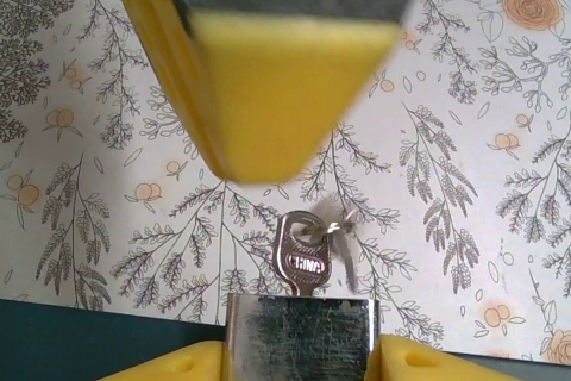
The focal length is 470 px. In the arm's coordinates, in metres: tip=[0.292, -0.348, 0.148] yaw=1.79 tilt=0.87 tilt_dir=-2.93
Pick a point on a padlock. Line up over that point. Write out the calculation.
Padlock: at (297, 363)
Going straight down, the gripper lands at: (298, 360)
Error right in the picture ~ 0.000 m
Error up in the picture ~ -0.001 m
Picture right, in the arm's axes = (cos(yaw), sin(yaw)) = (cos(1.79), sin(1.79)) = (-0.217, 0.976)
Picture up, in the arm's axes = (-sin(yaw), cos(yaw)) = (-0.976, -0.217)
Move = error right * picture right + error up * picture up = 0.000 * (-0.217, 0.976) + (-0.001) * (-0.976, -0.217) = (0.001, 0.000) m
New position = tip + move = (0.292, -0.348) + (0.001, 0.000) = (0.293, -0.348) m
Distance to move = sqrt(0.001**2 + 0.000**2) = 0.001 m
Already lined up (within 0.02 m)? 0.001 < 0.02, so yes
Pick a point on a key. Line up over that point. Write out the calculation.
Key: at (303, 258)
Going straight down, the gripper lands at: (298, 360)
Error right in the picture ~ 0.001 m
Error up in the picture ~ 0.020 m
Picture right, in the arm's axes = (cos(yaw), sin(yaw)) = (cos(1.79), sin(1.79)) = (-0.217, 0.976)
Picture up, in the arm's axes = (-sin(yaw), cos(yaw)) = (-0.976, -0.217)
Move = error right * picture right + error up * picture up = 0.001 * (-0.217, 0.976) + 0.020 * (-0.976, -0.217) = (-0.020, -0.003) m
New position = tip + move = (0.292, -0.348) + (-0.020, -0.003) = (0.272, -0.351) m
Distance to move = sqrt((-0.020)**2 + (-0.003)**2) = 0.02022 m
Already lined up (within 0.02 m)? 0.02022 >= 0.02, so no
